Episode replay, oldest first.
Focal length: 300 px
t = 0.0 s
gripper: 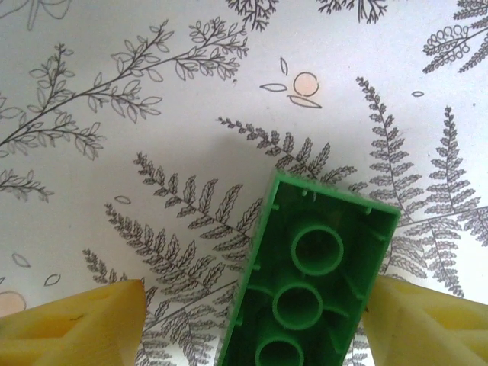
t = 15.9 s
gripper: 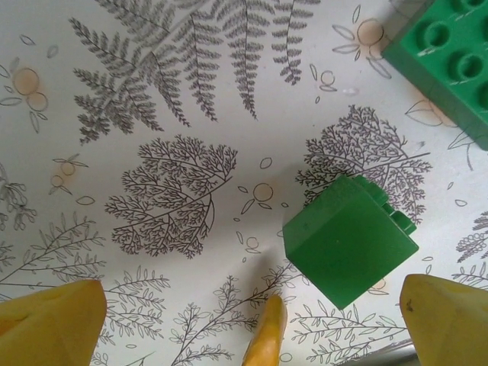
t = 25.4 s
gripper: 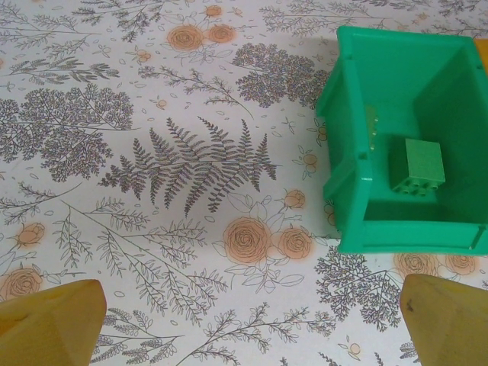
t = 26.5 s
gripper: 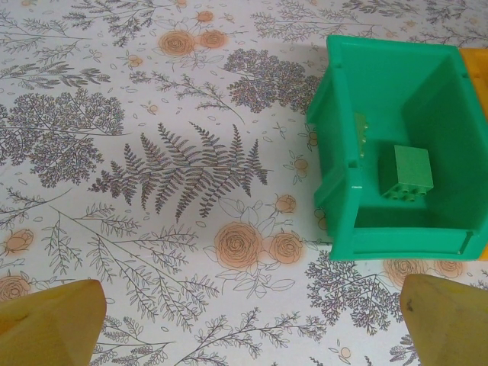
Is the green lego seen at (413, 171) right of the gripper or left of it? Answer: Right
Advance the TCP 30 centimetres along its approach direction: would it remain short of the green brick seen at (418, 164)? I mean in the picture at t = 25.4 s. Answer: No
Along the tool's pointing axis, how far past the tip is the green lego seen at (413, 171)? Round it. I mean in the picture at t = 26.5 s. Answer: 17 centimetres
